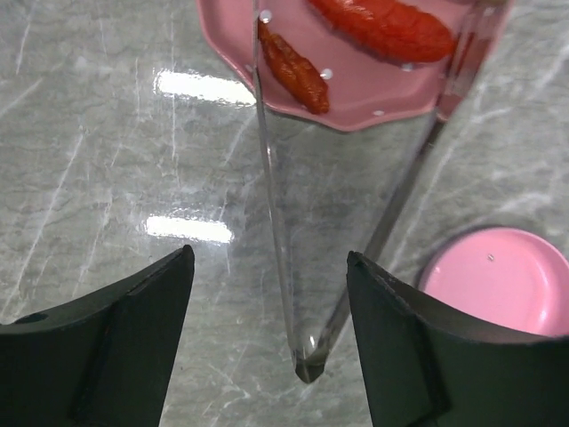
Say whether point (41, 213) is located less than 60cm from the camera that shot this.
Yep

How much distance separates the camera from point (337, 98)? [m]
I'd estimate 0.221m.

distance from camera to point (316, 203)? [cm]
That's 24.9cm.

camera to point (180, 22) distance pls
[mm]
Depth: 214mm.

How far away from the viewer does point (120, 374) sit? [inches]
The depth is 3.3in.

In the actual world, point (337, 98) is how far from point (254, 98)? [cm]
They're about 5.4cm apart.

